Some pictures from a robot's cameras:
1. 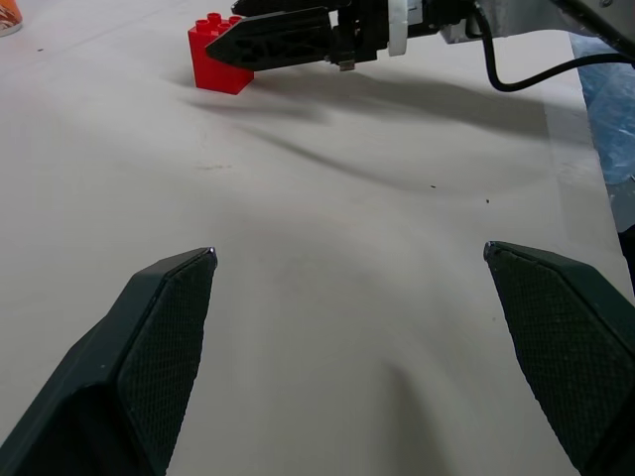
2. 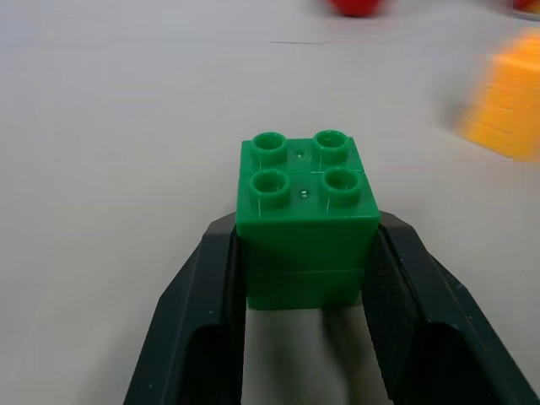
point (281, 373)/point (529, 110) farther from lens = Point (529, 110)
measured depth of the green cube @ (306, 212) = 7.6 centimetres
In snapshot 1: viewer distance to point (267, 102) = 24.8 centimetres
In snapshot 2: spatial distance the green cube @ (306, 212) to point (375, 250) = 1.9 centimetres
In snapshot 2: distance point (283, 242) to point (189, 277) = 2.4 centimetres
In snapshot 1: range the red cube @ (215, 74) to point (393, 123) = 11.7 centimetres
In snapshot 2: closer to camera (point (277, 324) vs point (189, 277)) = Point (189, 277)
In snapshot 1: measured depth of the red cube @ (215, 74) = 24.7 centimetres
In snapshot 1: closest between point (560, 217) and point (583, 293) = Point (583, 293)
